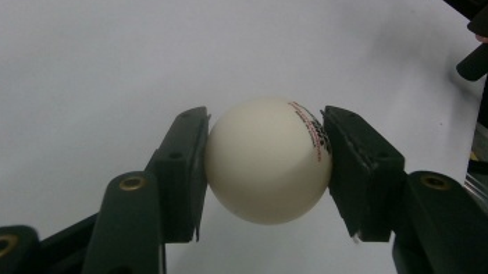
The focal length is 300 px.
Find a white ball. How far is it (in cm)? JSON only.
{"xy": [267, 163], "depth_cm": 7.3}
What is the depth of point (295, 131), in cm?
7.6
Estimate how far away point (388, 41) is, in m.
0.320
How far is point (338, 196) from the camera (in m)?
0.079
